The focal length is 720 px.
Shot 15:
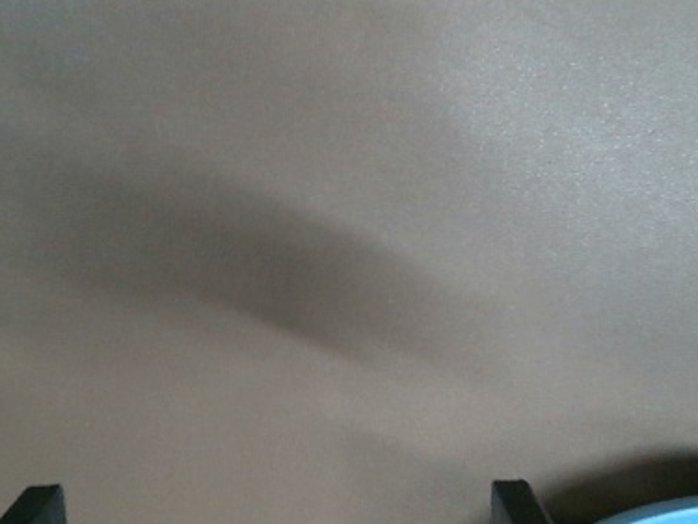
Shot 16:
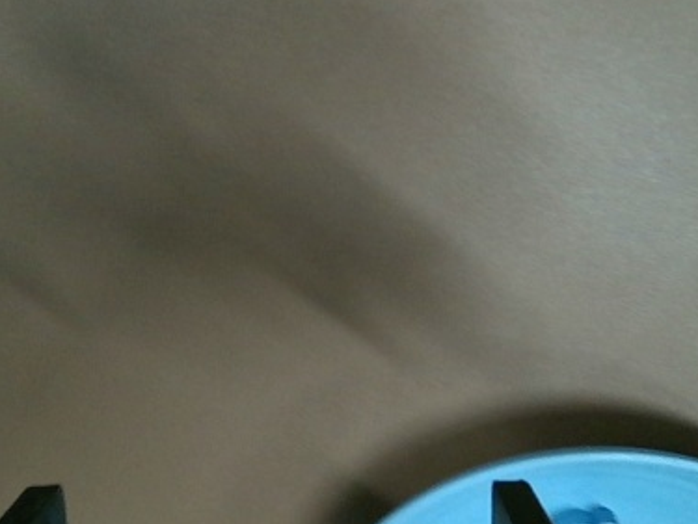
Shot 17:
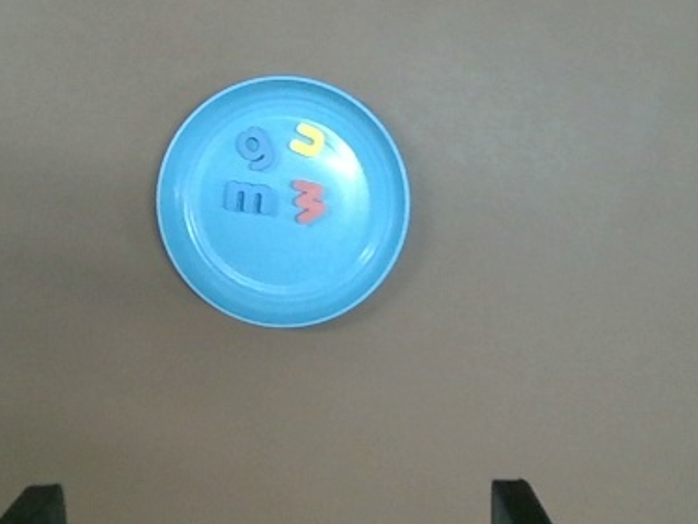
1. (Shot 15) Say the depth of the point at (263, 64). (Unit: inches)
Close to 8.4 inches.
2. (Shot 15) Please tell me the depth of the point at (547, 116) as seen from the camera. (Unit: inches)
Maybe 8.5 inches.
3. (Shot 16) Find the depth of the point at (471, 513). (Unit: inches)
Maybe 9.3 inches.
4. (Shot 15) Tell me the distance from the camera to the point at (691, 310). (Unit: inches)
About 9.0 inches from the camera.
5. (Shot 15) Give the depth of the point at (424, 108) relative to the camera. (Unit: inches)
It's roughly 8.5 inches from the lens.
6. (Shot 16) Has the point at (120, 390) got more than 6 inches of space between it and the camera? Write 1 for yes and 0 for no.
1
